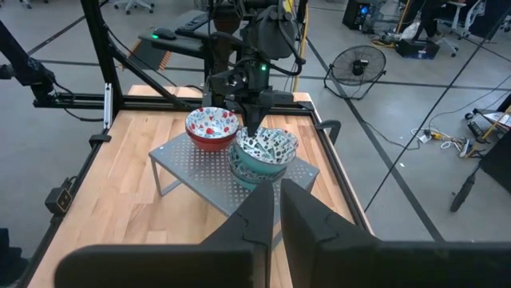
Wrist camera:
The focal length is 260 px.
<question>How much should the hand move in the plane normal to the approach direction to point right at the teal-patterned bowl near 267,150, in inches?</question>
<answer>Right: 0.6 in, down: 5.4 in.</answer>
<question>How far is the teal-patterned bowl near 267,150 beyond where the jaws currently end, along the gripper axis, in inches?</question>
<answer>15.3 in.</answer>
